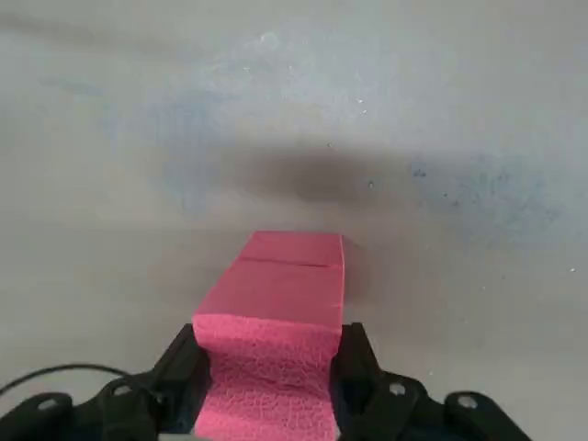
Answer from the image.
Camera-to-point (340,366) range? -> 0.109m
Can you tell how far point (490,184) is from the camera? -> 0.235m
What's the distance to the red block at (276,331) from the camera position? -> 0.118m
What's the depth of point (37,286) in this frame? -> 0.278m
